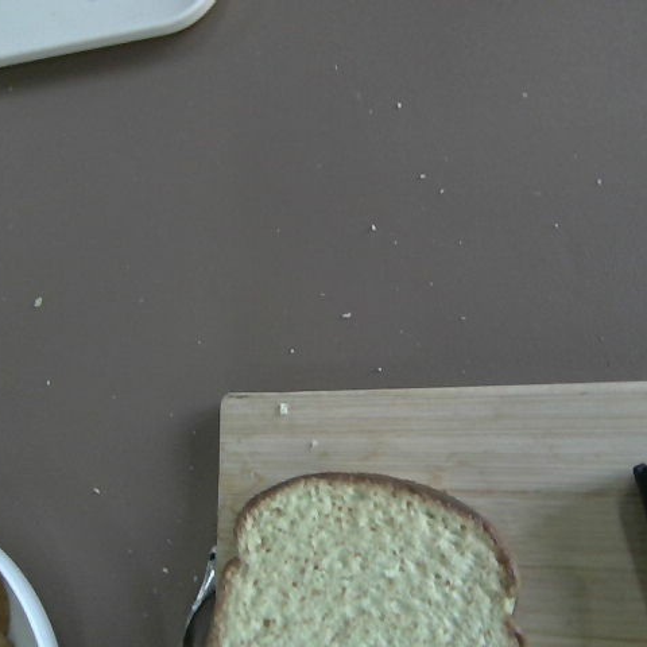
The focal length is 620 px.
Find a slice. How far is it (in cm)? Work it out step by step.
Location: (353, 560)
Edge pixels: (233, 560), (511, 560)
Apparent size = 511 - 233 = 278 px
Physical size ≈ 9.8 cm
Distance from the camera = focal length · physical size / apparent size = 620 · 9.8 / 278 = 21.9 cm
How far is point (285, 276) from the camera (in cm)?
28.1
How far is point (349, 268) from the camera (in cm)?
27.4
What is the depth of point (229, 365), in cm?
28.1
